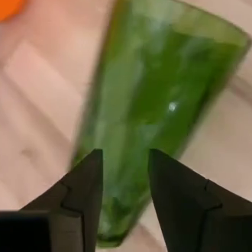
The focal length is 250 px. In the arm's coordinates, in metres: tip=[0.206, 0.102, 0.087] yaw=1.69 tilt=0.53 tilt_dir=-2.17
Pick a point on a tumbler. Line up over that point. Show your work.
Tumbler: pixel (157, 92)
Spot straight below the gripper: (151, 146)
Error right in the image: about 0.005 m
Error up in the image: about 0.032 m
Image right, in the arm's axes = (cos(yaw), sin(yaw)) = (cos(1.69), sin(1.69)) = (-0.119, 0.993)
Image up, in the arm's axes = (-sin(yaw), cos(yaw)) = (-0.993, -0.119)
Move = error right * image right + error up * image up = 0.005 * (-0.119, 0.993) + 0.032 * (-0.993, -0.119) = (-0.032, 0.001) m
New position = tip + move = (0.206, 0.102) + (-0.032, 0.001) = (0.174, 0.103) m
Length of the move = sqrt((-0.032)^2 + 0.001^2) = 0.032 m
Lined up already (within 0.02 m)? 0.032 >= 0.02, so no
